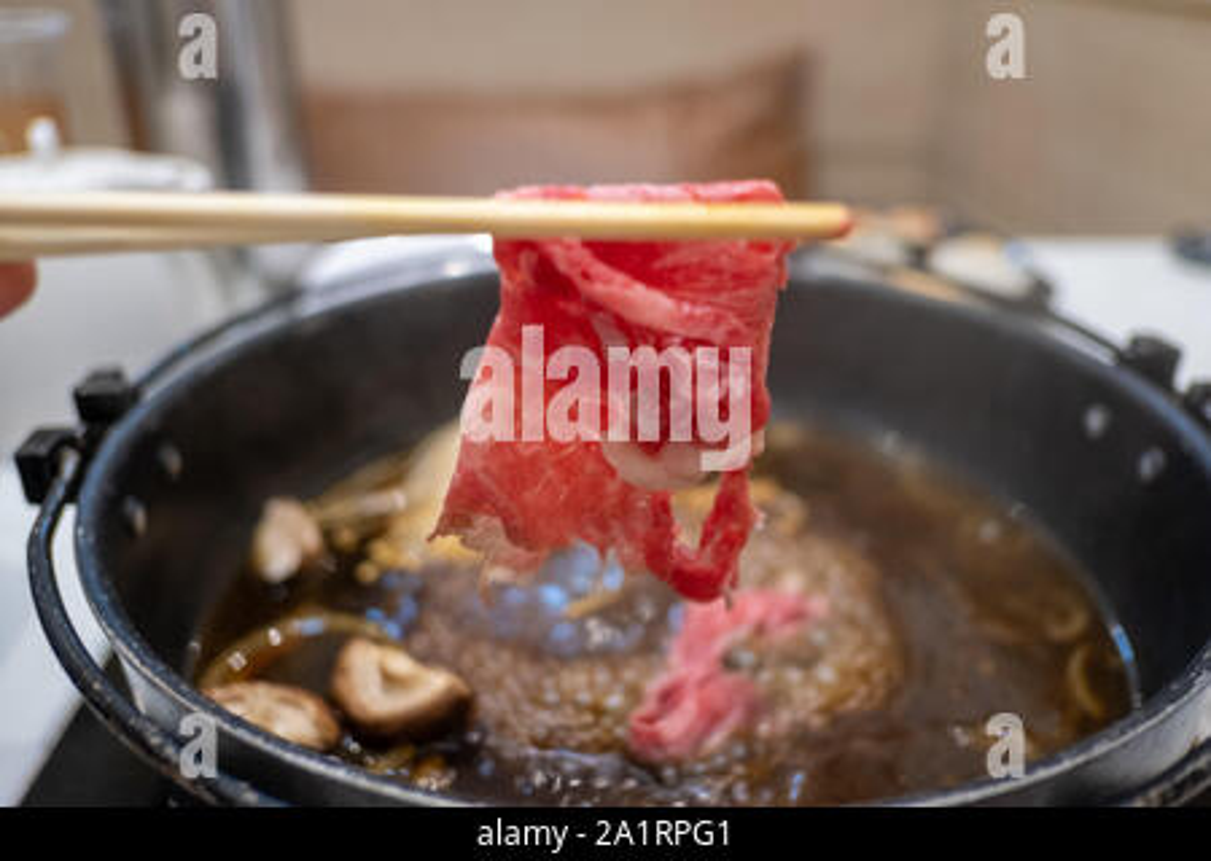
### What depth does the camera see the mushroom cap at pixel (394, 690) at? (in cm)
Around 39.7 centimetres.

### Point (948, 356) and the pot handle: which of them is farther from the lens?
Point (948, 356).

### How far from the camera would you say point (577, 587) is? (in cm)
Around 46.5 centimetres.

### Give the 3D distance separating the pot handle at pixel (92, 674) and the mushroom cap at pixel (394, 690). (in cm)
Around 10.2 centimetres.

